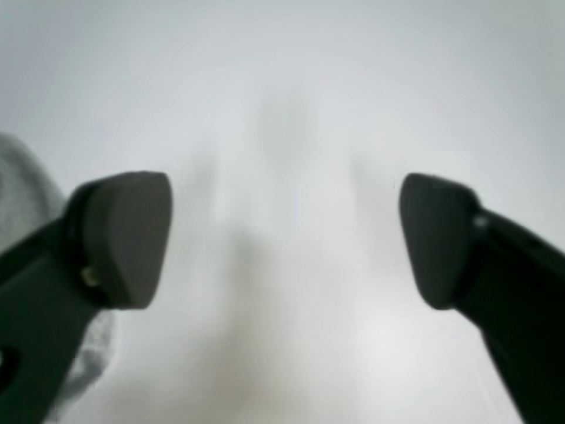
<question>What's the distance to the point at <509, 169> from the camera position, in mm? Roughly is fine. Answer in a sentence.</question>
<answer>The estimated depth of the point at <509, 169> from the camera is 258 millimeters.</answer>
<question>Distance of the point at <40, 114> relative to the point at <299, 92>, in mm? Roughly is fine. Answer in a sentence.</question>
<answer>distance from the point at <299, 92> to the point at <40, 114> is roughly 179 millimeters</answer>
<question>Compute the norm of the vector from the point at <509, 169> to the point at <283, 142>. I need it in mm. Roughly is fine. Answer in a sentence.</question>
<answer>The distance of the point at <509, 169> from the point at <283, 142> is about 184 millimeters.</answer>
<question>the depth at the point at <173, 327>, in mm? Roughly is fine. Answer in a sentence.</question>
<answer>The depth of the point at <173, 327> is 178 millimeters.</answer>
